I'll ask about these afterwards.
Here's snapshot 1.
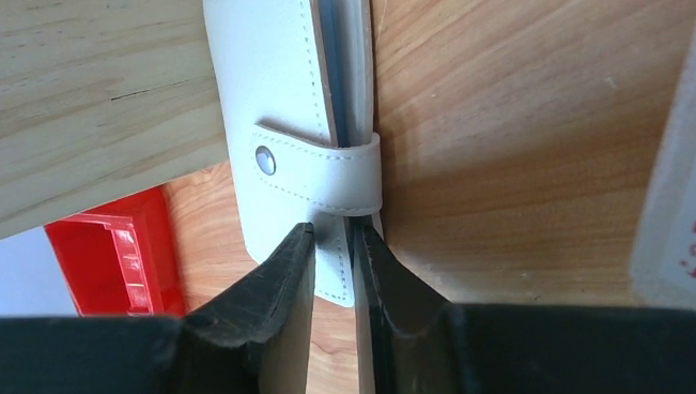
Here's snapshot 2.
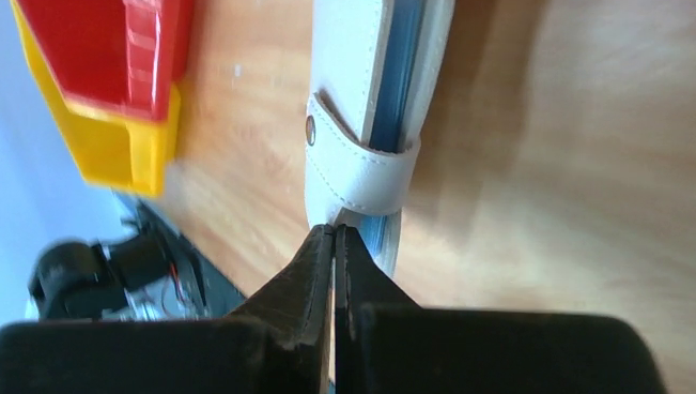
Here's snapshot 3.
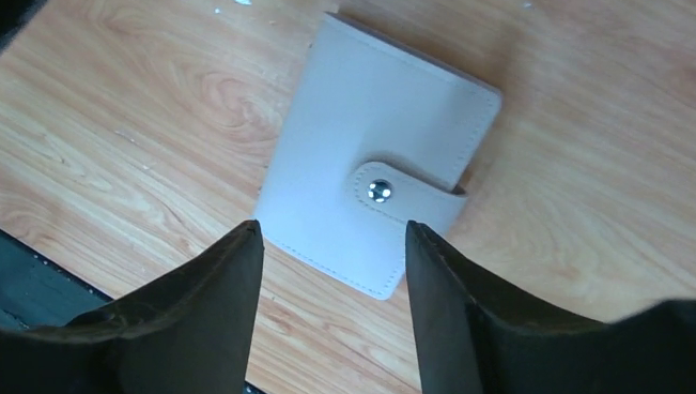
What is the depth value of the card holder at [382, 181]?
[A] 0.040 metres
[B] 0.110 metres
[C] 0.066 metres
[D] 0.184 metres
D
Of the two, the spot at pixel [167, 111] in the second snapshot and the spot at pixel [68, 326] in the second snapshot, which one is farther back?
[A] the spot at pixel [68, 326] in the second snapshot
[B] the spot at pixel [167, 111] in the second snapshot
B
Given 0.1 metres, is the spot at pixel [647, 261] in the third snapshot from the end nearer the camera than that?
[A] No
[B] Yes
B
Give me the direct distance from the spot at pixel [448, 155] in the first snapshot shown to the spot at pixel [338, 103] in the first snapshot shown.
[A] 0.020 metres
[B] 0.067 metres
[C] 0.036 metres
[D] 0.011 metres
C
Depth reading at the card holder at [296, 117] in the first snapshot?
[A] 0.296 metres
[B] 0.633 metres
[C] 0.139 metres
C
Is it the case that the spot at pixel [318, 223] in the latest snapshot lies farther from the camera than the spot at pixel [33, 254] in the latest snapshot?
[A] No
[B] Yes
A
